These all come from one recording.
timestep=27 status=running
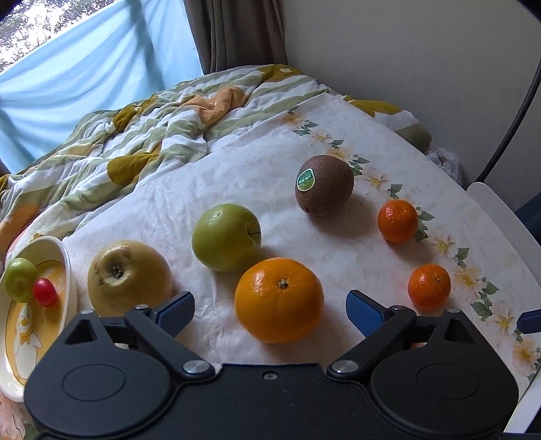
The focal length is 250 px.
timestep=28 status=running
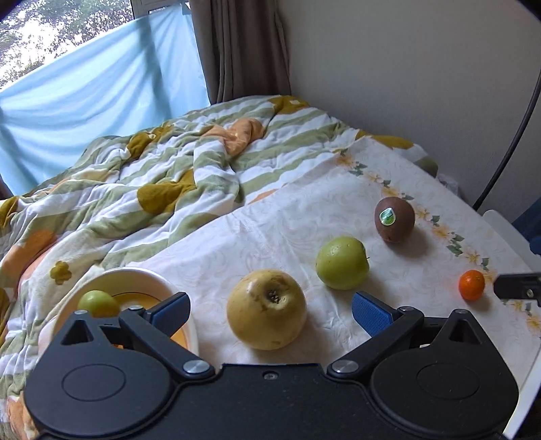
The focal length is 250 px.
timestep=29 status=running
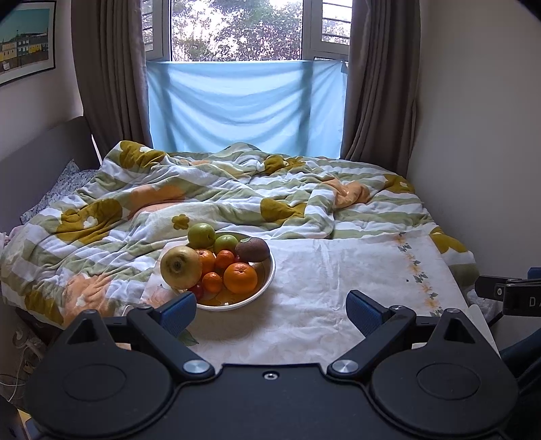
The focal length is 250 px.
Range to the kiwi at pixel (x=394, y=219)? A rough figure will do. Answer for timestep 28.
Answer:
260 mm.
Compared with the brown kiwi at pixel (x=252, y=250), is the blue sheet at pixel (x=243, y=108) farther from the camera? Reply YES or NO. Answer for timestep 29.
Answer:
YES.
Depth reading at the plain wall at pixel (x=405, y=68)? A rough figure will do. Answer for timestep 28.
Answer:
618 mm.
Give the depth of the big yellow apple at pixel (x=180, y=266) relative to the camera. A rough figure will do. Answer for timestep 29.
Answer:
367 mm.
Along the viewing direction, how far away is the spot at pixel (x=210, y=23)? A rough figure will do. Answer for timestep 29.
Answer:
1098 mm.
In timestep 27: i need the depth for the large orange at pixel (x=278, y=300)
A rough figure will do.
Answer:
140 mm.
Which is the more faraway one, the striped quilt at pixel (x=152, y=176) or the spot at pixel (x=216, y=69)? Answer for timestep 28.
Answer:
The spot at pixel (x=216, y=69).
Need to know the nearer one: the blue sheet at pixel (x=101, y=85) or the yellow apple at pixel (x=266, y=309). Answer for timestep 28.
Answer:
The yellow apple.
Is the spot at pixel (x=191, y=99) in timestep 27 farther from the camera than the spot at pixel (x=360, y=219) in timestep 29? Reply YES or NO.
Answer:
NO.
